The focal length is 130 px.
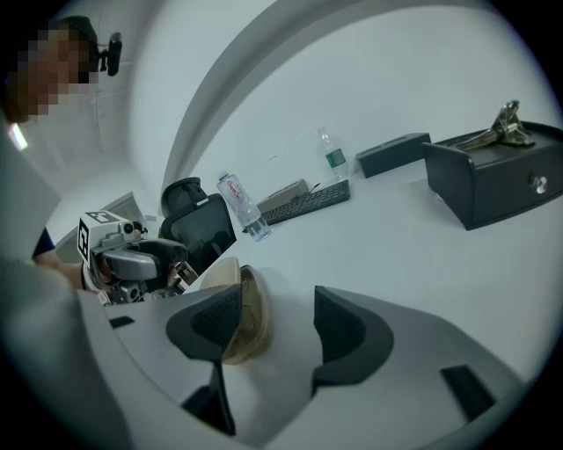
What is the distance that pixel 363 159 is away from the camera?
34.6 cm

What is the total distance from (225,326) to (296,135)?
2.123ft

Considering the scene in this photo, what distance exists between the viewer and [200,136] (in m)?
0.73

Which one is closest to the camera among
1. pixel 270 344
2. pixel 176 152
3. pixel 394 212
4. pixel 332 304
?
pixel 332 304

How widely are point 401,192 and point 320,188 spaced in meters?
0.34

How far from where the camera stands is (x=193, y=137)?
2.480 feet

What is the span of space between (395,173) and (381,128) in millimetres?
239

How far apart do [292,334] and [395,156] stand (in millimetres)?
482

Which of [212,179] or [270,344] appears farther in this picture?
[212,179]

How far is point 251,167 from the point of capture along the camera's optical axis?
0.71 meters

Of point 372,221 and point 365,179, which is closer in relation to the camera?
point 372,221

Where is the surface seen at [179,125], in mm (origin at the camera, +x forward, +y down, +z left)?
(559, -573, 606)

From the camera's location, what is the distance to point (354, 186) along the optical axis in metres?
0.37

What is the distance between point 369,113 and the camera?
35.6 centimetres

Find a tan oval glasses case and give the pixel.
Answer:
(243, 317)

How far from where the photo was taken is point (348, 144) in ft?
1.49

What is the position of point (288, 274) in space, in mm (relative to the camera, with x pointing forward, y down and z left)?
(203, 83, -11)

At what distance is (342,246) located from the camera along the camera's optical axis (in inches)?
7.51
